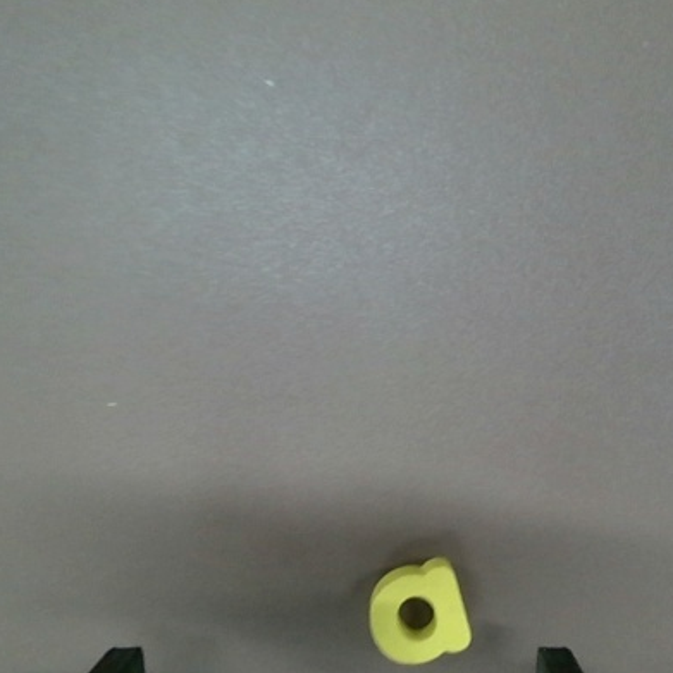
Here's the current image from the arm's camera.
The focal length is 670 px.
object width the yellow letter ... 26 mm.
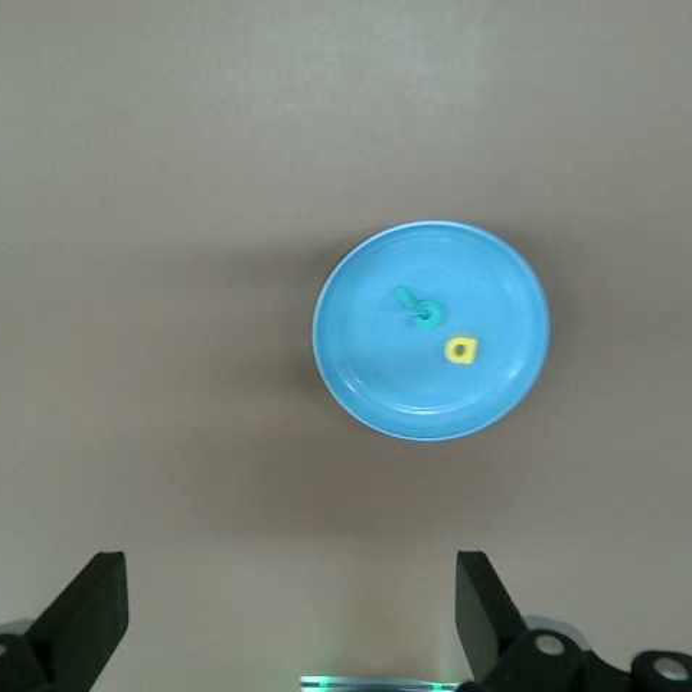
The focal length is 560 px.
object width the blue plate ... 196 mm.
